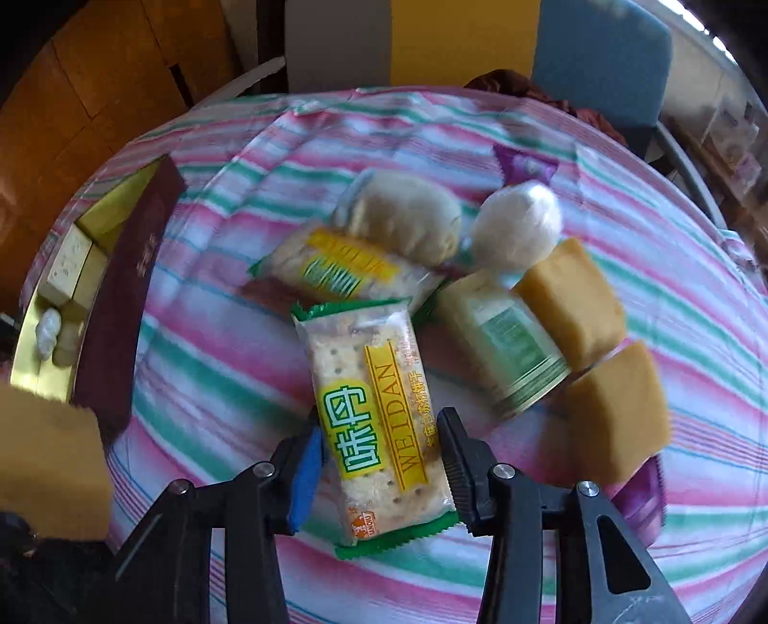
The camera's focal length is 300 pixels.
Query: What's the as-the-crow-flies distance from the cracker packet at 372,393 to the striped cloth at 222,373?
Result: About 108 mm.
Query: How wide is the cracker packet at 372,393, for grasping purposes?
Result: About 43 mm.
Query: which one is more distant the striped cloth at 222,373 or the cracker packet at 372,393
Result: The striped cloth.
